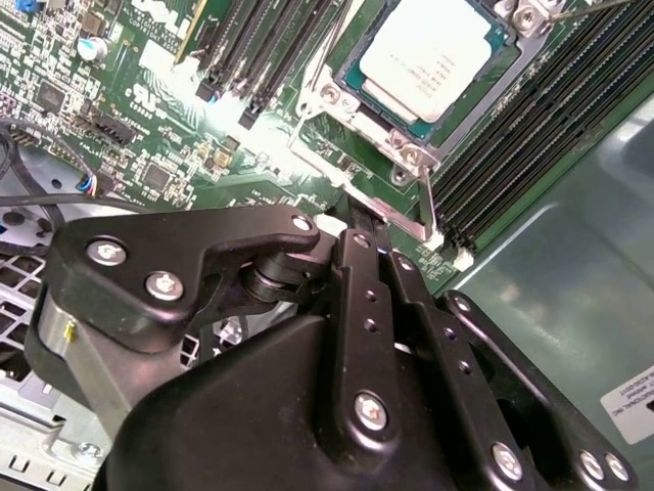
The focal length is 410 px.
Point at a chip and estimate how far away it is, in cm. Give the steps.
Position in the image: (51, 97)
Edges: (38, 92), (62, 104)
Span in pixels = √((62 − 38)² + (104 − 92)²) = 27 px
True span ≈ 1.2 cm
Distance from the camera = focal length × true span / span in pixels = 410 × 1.2 / 27 = 18.2 cm
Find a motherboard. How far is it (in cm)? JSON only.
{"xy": [439, 113], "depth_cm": 17.7}
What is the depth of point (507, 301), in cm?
18.9
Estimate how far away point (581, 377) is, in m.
0.138
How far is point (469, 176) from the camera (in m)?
0.198
